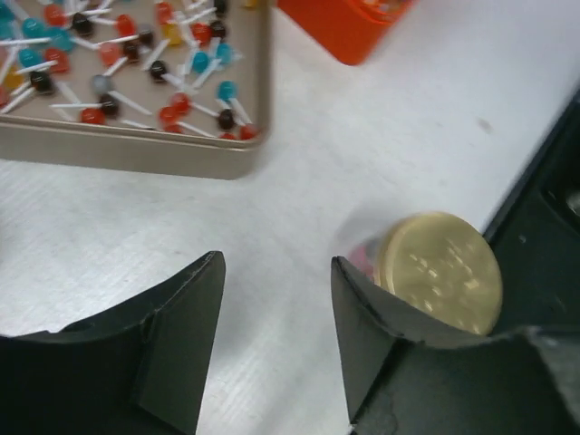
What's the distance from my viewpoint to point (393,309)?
9 cm
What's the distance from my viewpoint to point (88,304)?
22 cm
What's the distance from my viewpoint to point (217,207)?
25 cm
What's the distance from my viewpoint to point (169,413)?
8 cm
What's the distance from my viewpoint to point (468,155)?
33 cm
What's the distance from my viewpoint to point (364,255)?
27 cm
